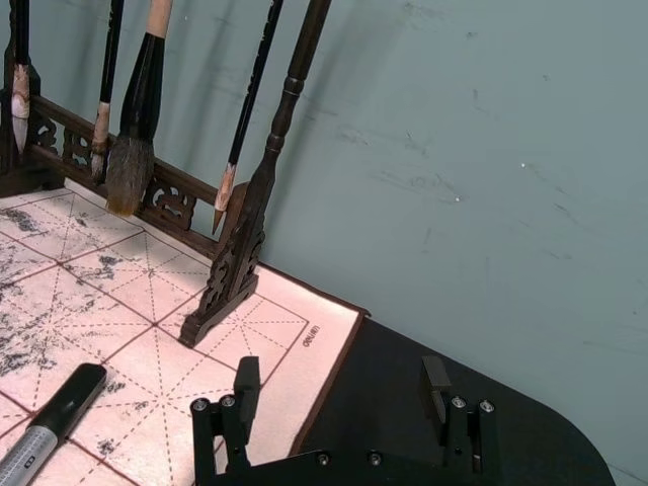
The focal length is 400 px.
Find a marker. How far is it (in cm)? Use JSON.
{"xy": [48, 430], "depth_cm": 20.5}
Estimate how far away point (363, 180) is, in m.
0.388
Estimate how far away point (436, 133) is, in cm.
35.5
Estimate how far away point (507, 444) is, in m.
0.319
